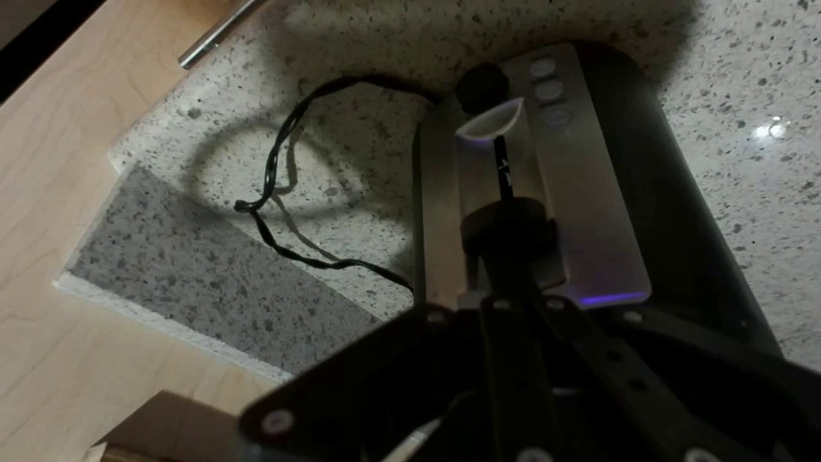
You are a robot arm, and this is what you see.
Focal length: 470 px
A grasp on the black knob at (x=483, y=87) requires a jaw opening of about 0.028 meters.
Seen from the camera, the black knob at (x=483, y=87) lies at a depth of 0.252 meters.
